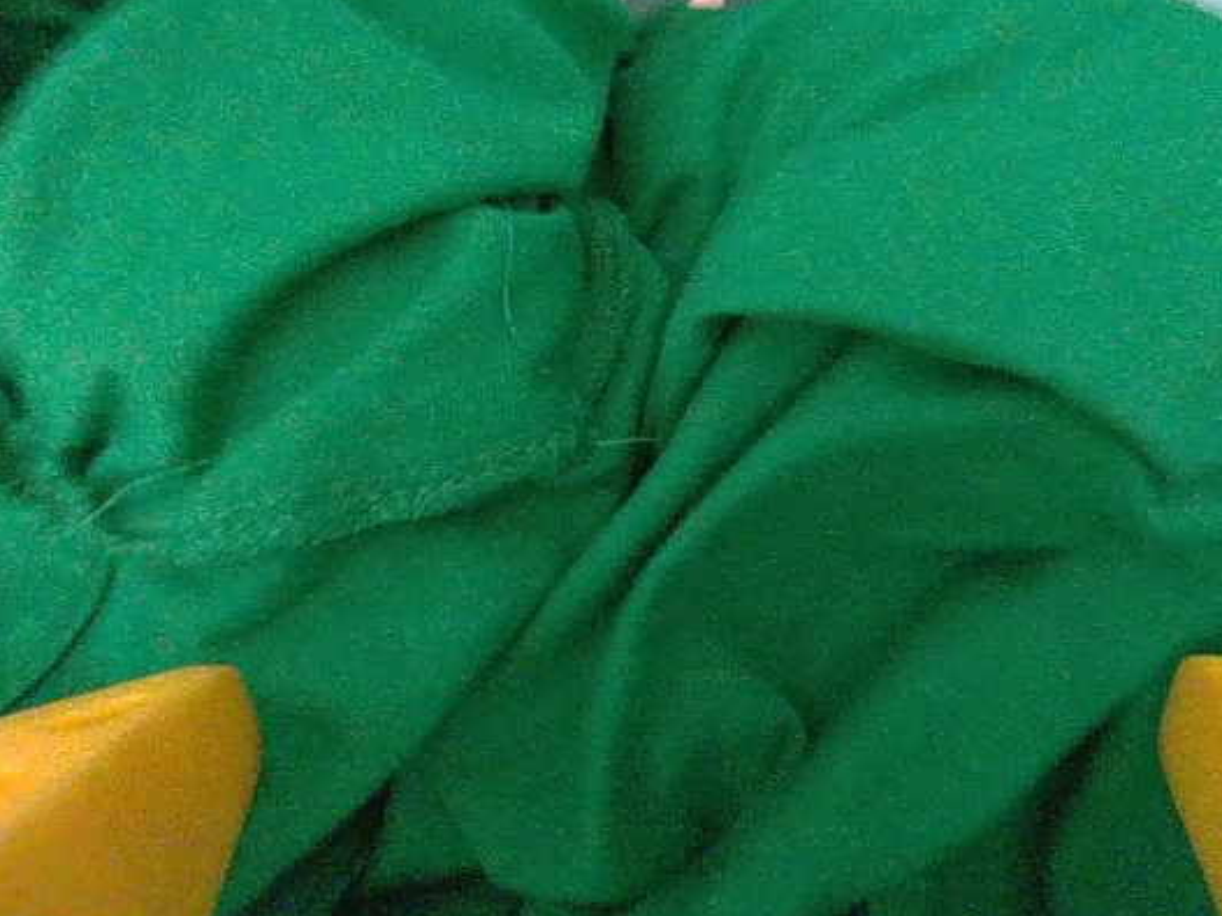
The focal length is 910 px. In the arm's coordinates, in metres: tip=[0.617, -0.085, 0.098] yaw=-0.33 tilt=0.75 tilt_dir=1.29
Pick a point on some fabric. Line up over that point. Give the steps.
Fabric: pixel (706, 455)
Spot straight below the gripper: (715, 697)
Error right in the picture ≈ 0.000 m
Error up in the picture ≈ 0.027 m
Picture right, in the arm's axes = (cos(yaw), sin(yaw)) = (cos(-0.33), sin(-0.33)) = (0.946, -0.324)
Picture up, in the arm's axes = (-sin(yaw), cos(yaw)) = (0.324, 0.946)
Move = error right × picture right + error up × picture up = 0.000 × (0.946, -0.324) + 0.027 × (0.324, 0.946) = (0.009, 0.026) m
New position = tip + move = (0.617, -0.085) + (0.009, 0.026) = (0.626, -0.059) m
Distance to move = √(0.009² + 0.026²) = 0.028 m
Lined up already (within 0.02 m)? 0.028 ≥ 0.02, so no
